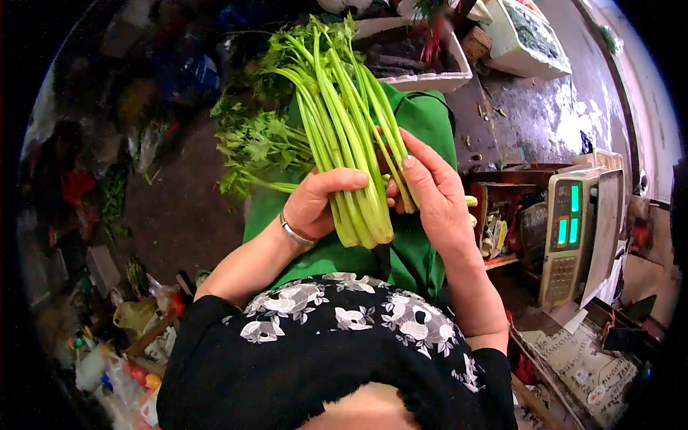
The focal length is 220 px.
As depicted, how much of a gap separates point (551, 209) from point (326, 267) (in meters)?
0.464

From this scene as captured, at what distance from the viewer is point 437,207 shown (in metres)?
0.200

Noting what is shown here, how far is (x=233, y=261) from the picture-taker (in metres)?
0.262

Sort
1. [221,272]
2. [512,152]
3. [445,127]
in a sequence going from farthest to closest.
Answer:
1. [512,152]
2. [445,127]
3. [221,272]

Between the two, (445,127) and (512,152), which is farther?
(512,152)

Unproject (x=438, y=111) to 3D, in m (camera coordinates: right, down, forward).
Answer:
(0.142, -0.173, 0.317)

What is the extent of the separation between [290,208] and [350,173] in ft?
0.265

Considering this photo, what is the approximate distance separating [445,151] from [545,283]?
410 mm

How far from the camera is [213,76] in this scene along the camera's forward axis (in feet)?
1.840

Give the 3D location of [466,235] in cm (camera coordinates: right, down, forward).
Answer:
(11.5, 2.0, 20.1)

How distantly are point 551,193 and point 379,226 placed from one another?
40.3 centimetres

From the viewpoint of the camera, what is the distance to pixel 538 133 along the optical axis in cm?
85.7

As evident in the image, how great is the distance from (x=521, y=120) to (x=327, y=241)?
3.962 feet

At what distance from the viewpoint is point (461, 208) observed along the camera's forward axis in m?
0.202

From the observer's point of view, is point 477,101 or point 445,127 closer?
point 445,127

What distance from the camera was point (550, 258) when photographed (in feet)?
1.114

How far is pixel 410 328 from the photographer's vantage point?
196mm

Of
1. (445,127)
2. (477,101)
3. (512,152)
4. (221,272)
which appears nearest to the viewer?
(221,272)

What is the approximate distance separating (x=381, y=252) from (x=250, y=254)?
18.1 cm

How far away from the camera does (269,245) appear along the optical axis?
261 millimetres

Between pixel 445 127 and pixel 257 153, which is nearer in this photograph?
pixel 257 153

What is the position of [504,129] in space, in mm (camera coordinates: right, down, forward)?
(765, -434, 857)

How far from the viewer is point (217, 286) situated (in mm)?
258
